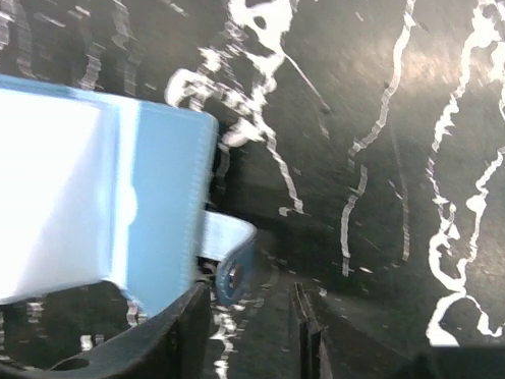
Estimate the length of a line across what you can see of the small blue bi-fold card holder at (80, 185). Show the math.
Physical span ≈ 9.7 cm
Opposite edges: (89, 282), (103, 94)
Span in pixels = √((103 - 89)² + (282 - 94)²) = 189 px
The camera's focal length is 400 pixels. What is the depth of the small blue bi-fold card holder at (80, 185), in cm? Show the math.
Distance from the camera = focal length × physical span / span in pixels = 400 × 9.7 / 189 = 20.5 cm
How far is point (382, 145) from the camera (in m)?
0.179
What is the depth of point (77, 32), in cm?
20.9
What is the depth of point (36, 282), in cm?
19.4
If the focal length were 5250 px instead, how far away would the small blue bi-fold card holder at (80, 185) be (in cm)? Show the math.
Distance from the camera = focal length × physical span / span in pixels = 5250 × 9.7 / 189 = 269.4 cm
